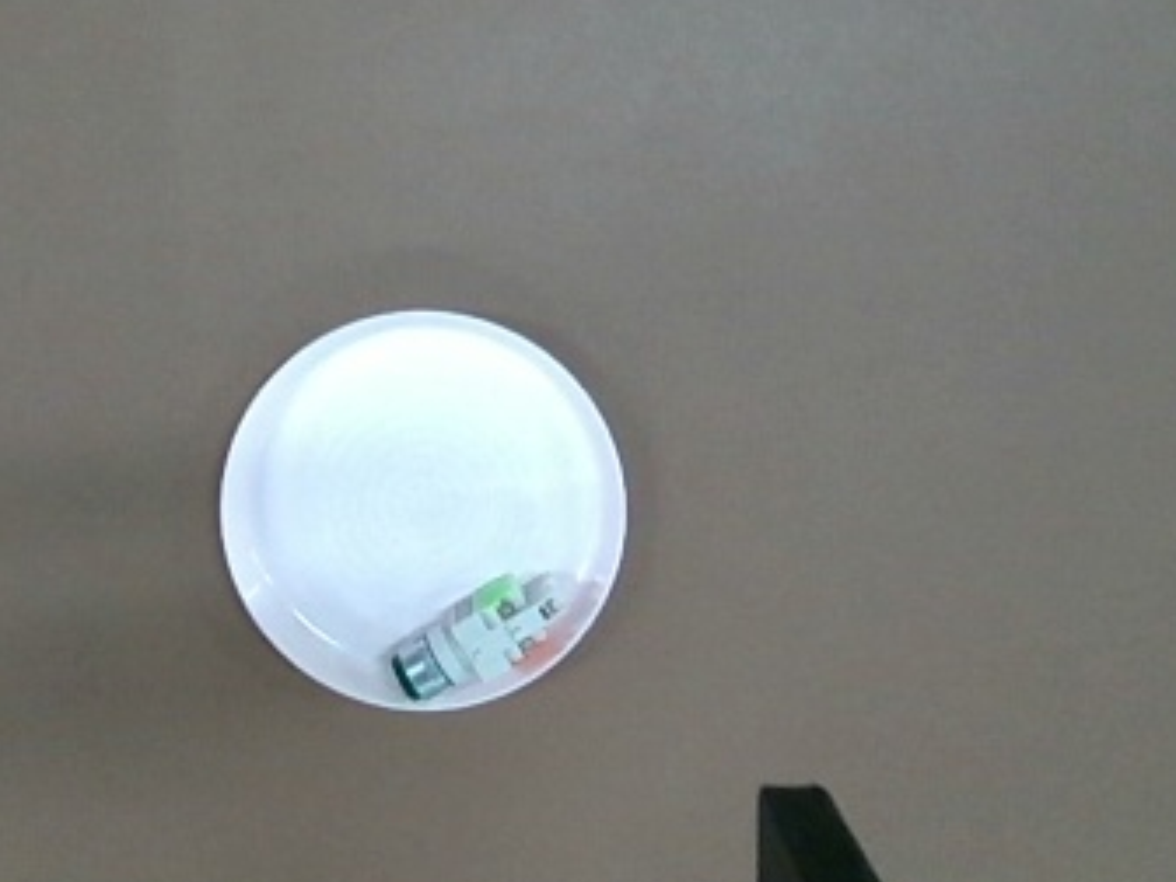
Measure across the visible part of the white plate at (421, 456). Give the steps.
True size ~ 18.5 cm
Edge pixels: (222, 511), (624, 511)
Size in the image = 624 - 222 = 402 px
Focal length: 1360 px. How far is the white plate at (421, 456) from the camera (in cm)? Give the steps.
Distance = focal length * true size / size in the image = 1360 * 18.5 / 402 = 62.6 cm
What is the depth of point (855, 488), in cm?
63.0
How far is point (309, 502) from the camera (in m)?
0.63
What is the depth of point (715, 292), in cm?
62.5
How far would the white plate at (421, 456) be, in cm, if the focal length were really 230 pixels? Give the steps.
Distance = focal length * true size / size in the image = 230 * 18.5 / 402 = 10.6 cm
